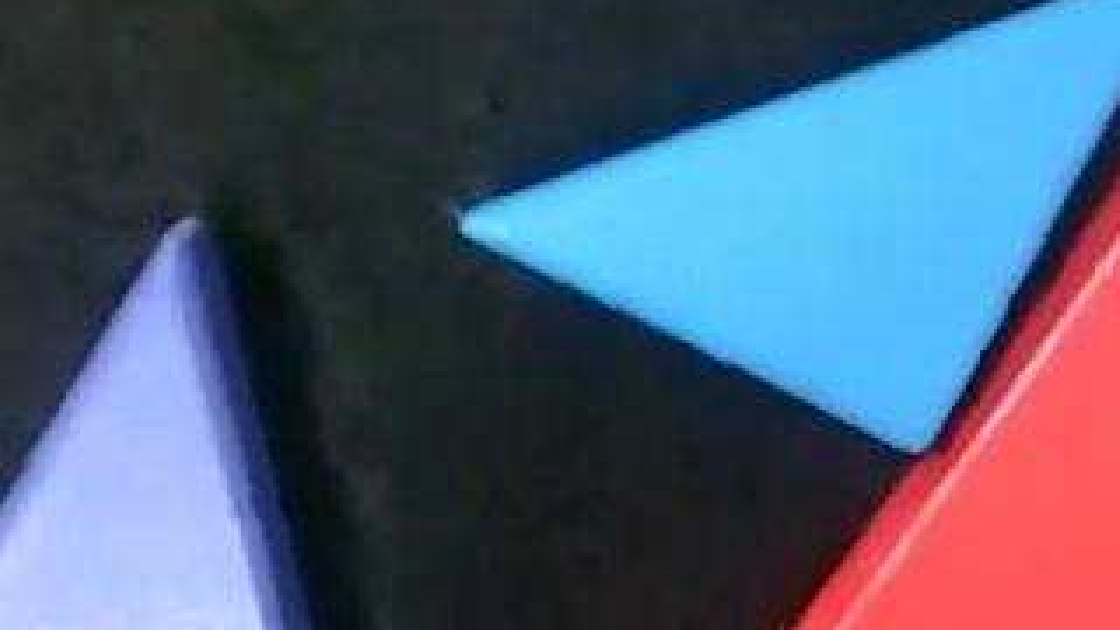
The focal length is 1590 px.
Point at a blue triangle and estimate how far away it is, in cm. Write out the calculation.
Position in the image: (838, 239)
Endpoints: (813, 90), (935, 433)
Size in pixels = √((935 − 813)² + (433 − 90)²) = 364 px
Real size ≈ 2.4 cm
Depth = focal length × real size ÷ size in pixels = 1590 × 2.4 ÷ 364 = 10.5 cm
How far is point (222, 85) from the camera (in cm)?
10.3
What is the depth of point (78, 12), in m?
0.102
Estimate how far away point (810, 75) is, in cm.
10.2
